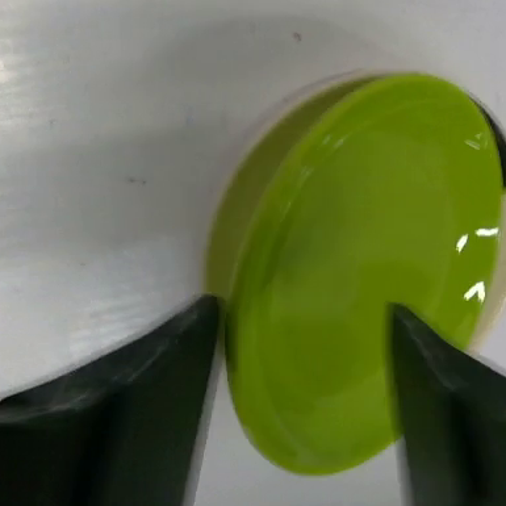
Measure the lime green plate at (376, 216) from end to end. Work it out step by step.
True size: about 14.4 cm
Endpoints: (288, 469), (436, 79)
Size in pixels = sqrt((436 - 288)^2 + (469 - 79)^2) = 417 px
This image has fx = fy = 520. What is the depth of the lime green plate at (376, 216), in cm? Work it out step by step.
Depth = focal length * true size / size in pixels = 520 * 14.4 / 417 = 18.0 cm
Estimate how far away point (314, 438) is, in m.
0.19
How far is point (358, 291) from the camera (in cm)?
20.3
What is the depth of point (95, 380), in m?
0.09
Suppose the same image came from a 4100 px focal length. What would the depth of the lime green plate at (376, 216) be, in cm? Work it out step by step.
Depth = focal length * true size / size in pixels = 4100 * 14.4 / 417 = 141.6 cm
